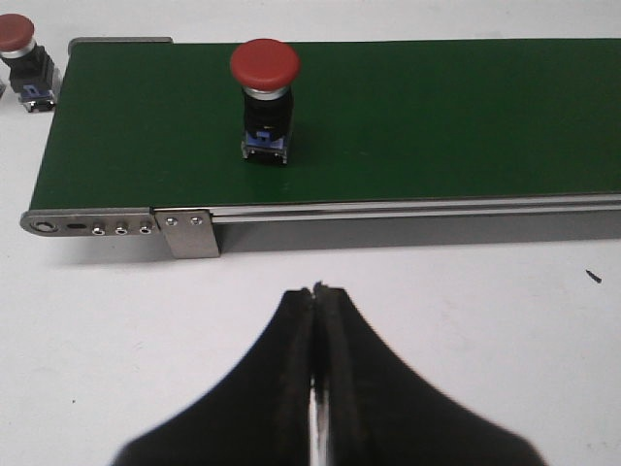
Could you estimate how far the white table at x=466, y=321 is from the camera? -> 35.0cm
Could you estimate how far the red push button at x=264, y=100 is from the camera? -> 27.9cm
Could you estimate how far the point at x=195, y=210 is from the camera? -> 30.5cm
Could you estimate how far the point at x=564, y=45 is from the camera? -> 39.7cm
